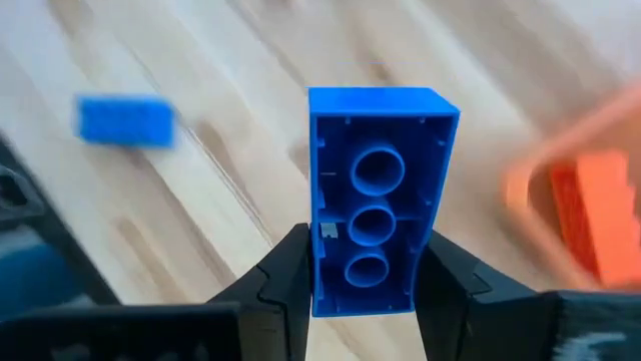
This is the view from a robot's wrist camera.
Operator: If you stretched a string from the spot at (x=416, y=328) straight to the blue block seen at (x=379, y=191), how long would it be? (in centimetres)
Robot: 17.2
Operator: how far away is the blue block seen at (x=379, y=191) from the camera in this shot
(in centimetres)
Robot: 8.0
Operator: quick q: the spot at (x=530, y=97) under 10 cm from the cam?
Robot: No.
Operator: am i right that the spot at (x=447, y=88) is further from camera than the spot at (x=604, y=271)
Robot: Yes.
